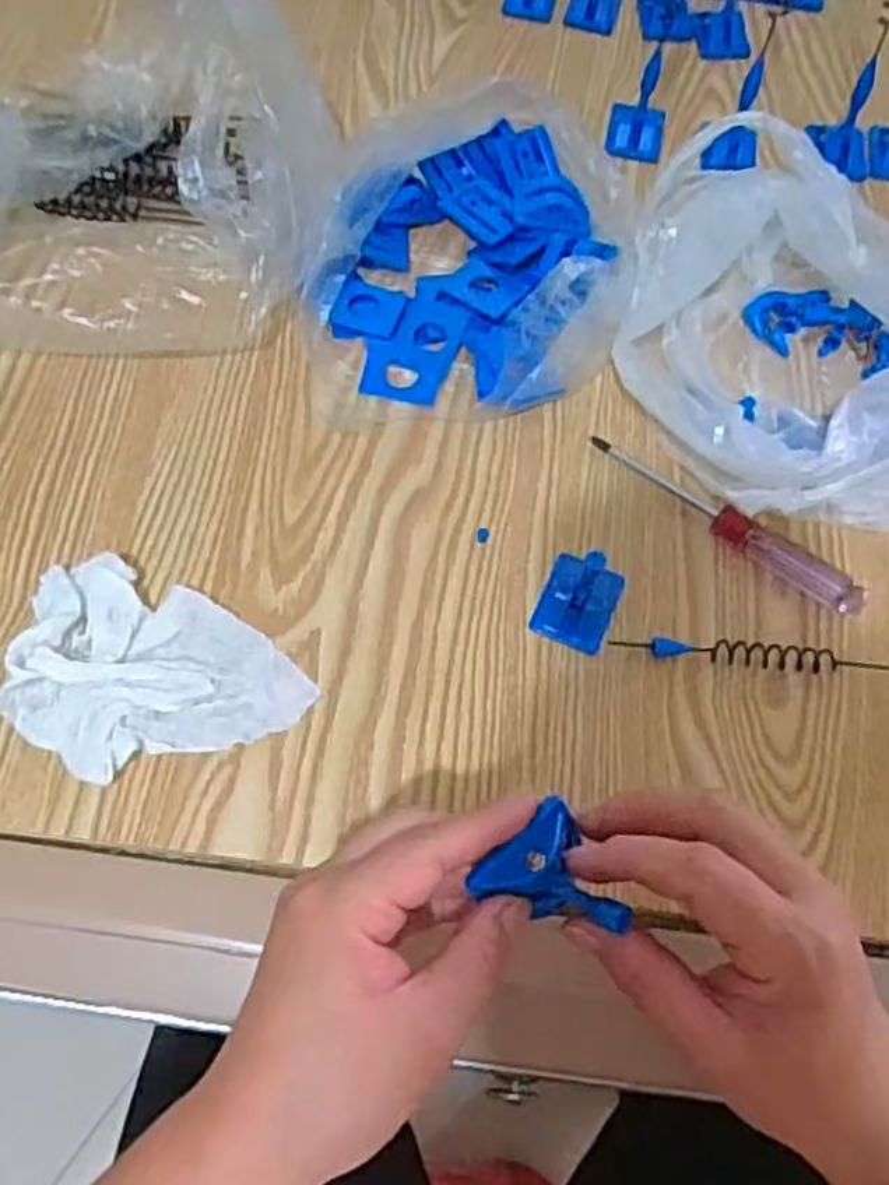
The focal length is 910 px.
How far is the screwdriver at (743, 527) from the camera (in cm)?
44.9
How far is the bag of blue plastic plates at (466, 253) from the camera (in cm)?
50.5
